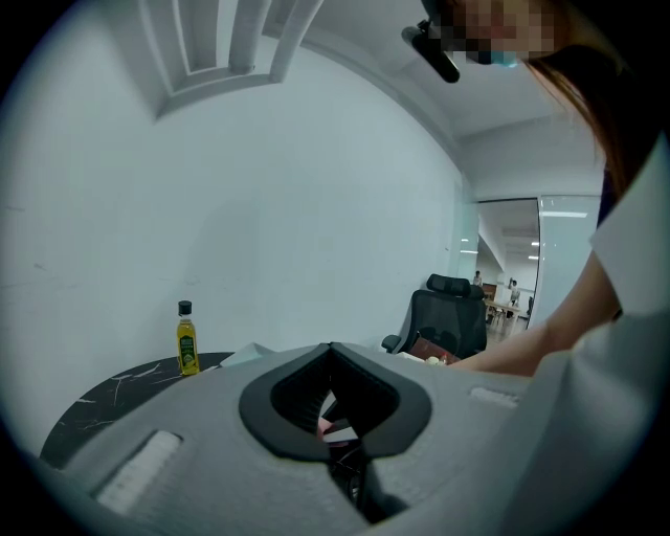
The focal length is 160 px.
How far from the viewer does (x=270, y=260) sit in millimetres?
676

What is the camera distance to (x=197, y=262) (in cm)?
53.8

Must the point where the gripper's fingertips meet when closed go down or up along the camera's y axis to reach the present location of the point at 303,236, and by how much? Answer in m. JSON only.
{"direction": "up", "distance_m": 0.195}

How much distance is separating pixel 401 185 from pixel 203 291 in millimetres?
1318

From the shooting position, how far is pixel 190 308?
31.0 cm

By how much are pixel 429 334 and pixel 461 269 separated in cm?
113.9

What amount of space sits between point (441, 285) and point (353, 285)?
2.740ft

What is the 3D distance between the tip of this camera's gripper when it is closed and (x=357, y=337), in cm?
95.8

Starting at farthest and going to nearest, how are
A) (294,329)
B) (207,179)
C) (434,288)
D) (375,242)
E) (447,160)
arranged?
1. (447,160)
2. (434,288)
3. (375,242)
4. (294,329)
5. (207,179)

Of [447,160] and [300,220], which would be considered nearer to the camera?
[300,220]

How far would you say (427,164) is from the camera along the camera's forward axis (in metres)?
1.154

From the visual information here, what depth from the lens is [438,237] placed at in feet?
4.281

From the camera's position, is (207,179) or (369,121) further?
(369,121)

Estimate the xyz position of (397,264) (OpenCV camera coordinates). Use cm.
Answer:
(45.7, -1.2, 105.4)

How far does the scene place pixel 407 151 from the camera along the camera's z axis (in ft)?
3.337

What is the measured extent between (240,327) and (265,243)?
1.313 feet

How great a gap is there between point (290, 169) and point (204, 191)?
392 mm

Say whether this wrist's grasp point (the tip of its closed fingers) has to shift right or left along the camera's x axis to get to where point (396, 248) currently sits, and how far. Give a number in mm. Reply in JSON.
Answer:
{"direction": "right", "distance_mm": 433}

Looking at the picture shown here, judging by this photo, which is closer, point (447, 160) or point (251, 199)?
point (251, 199)

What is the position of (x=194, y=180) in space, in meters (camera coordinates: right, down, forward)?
(-0.573, -0.357, 0.487)

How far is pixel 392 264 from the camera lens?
103.0cm

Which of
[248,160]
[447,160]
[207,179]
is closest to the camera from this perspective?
[207,179]

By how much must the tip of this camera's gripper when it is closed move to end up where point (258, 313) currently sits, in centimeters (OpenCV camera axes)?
(-34.5, 16.5, 56.1)

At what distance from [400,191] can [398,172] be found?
141 millimetres

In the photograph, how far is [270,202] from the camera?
2.120 feet

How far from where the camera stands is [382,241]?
96.5 centimetres

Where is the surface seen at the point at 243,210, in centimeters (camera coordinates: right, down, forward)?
(-37.3, -23.4, 60.0)
